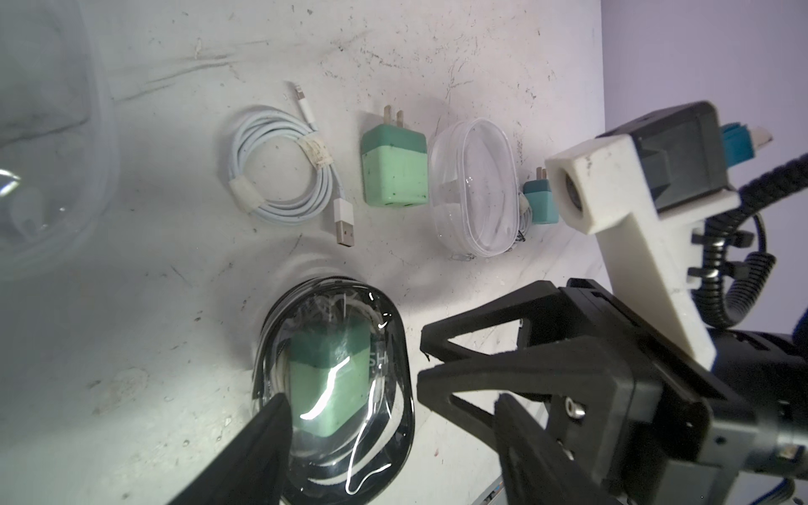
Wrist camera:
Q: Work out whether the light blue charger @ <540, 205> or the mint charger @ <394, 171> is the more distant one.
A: The light blue charger
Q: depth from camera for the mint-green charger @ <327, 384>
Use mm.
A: 130 mm
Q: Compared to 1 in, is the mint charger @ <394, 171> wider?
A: Yes
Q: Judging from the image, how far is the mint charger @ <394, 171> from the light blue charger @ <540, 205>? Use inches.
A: 8.6 in
